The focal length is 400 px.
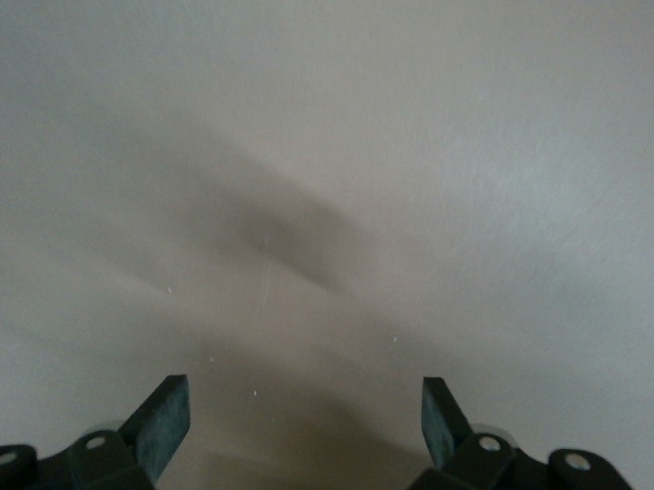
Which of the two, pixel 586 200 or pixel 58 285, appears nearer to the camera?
pixel 586 200

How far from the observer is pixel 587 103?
18.6cm

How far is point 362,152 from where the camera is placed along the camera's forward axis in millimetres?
196

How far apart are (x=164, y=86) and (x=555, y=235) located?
212 millimetres

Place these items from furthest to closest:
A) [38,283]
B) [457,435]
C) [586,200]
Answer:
1. [38,283]
2. [586,200]
3. [457,435]

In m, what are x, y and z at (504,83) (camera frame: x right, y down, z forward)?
(0.081, -0.078, 0.184)

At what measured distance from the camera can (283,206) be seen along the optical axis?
0.21 metres

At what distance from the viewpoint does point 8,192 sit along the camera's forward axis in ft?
0.68

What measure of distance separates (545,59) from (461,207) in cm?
7.7

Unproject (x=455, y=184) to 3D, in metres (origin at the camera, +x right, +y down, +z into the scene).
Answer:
(0.064, -0.033, 0.201)

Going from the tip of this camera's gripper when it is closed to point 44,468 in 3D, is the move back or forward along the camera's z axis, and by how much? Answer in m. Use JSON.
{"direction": "back", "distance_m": 0.064}

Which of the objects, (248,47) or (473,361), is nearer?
(248,47)

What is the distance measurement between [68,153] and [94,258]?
58mm

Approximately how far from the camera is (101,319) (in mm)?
233

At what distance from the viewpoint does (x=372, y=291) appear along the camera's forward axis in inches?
8.81

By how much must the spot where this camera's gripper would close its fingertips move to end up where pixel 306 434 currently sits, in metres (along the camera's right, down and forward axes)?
(-0.006, 0.061, 0.099)

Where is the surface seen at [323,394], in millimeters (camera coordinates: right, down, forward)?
(-4, 92, 251)

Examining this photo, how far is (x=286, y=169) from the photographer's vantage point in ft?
0.66

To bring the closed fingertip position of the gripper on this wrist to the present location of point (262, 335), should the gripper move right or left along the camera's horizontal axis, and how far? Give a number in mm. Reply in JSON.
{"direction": "left", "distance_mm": 30}

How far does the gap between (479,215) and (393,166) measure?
0.173ft

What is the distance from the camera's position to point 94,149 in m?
0.20

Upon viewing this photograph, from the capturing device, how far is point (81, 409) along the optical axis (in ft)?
0.85

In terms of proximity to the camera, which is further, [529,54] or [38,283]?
[38,283]

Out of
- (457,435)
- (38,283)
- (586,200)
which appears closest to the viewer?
(457,435)

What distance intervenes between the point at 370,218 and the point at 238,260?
76 mm

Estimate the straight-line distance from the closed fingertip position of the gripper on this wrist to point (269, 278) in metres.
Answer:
0.08

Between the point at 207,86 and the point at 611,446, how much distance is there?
33.2 centimetres
